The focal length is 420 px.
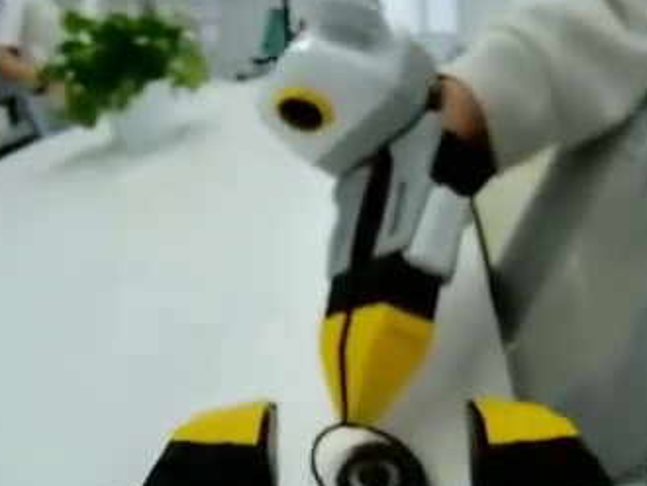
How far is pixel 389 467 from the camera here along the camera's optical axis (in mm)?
154

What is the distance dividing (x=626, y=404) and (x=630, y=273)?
0.237ft

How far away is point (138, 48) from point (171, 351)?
63.3cm

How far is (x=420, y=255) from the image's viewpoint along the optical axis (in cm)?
15.5

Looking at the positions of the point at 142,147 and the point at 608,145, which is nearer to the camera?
the point at 608,145

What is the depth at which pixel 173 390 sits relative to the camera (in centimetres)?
22.4

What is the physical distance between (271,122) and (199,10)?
4.330 meters

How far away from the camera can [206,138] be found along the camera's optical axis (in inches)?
31.05

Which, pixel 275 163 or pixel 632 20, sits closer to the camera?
pixel 632 20

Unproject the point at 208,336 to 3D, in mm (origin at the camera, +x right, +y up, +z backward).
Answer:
(-77, -63, -268)

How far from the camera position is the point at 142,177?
59.4 cm

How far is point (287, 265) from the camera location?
0.341 m

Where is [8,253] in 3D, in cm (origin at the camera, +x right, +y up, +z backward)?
(-37.9, -2.2, -39.5)

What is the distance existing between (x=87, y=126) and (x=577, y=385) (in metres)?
0.876

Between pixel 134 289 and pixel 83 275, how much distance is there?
7.2cm

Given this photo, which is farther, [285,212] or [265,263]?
[285,212]

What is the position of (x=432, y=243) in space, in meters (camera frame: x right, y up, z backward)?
(0.041, -0.001, -0.155)

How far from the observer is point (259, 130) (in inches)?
31.43

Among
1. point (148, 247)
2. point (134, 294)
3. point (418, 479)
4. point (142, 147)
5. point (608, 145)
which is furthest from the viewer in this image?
point (142, 147)

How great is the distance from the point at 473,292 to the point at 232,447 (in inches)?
9.26

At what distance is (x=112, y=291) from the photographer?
322 mm

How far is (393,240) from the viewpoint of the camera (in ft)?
0.544

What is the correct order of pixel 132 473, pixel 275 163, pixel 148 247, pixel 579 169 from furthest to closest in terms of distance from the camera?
1. pixel 275 163
2. pixel 148 247
3. pixel 579 169
4. pixel 132 473
